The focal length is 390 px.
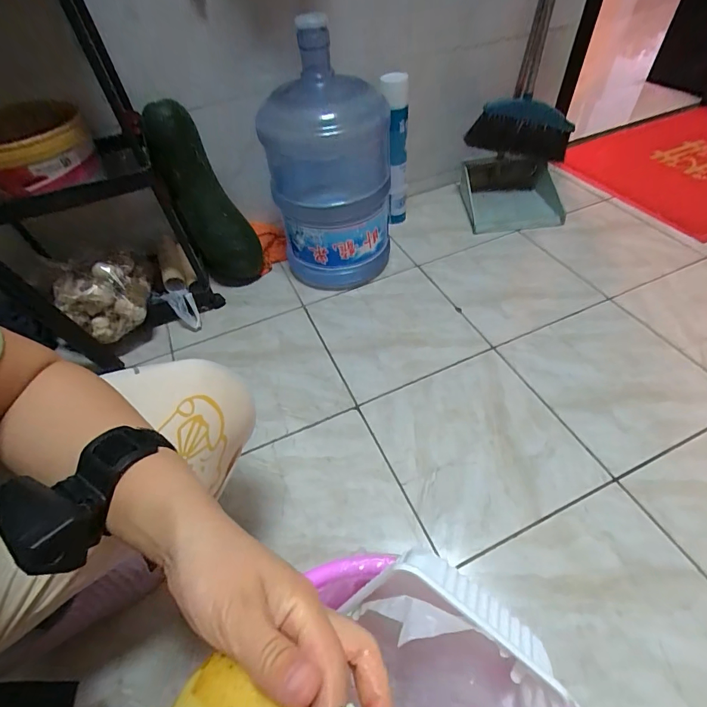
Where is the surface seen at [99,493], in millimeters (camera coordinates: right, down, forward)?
(-159, 87, 244)

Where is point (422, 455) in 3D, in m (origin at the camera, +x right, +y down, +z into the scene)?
(0.115, 0.171, 0.654)

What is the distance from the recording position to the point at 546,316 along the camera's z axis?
32.30 inches

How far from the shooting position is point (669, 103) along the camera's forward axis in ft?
4.798

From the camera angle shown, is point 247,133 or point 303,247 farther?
point 303,247

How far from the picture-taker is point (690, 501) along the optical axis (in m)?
0.577

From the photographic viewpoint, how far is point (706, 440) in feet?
2.067

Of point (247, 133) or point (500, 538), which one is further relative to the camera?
point (247, 133)

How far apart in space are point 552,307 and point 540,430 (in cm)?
30.2

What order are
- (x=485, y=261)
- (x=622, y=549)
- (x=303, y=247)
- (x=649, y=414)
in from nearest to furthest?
(x=622, y=549) → (x=649, y=414) → (x=303, y=247) → (x=485, y=261)

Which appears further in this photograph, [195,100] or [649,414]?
[195,100]

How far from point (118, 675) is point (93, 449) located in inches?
17.06

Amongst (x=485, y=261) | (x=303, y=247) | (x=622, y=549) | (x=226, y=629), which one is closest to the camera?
(x=226, y=629)

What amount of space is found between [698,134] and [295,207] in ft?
4.513

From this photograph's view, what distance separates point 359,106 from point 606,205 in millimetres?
794

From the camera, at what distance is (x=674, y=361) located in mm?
732

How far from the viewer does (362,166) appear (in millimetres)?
734

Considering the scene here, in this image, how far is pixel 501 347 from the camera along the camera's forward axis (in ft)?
2.603

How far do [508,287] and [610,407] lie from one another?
332 mm

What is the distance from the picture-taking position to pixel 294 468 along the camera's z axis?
2.147 feet

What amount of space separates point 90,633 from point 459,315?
0.803 metres

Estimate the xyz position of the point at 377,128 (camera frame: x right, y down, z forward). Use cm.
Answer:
(4.4, -41.2, 71.5)

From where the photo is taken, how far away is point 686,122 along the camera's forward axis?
129.4 cm
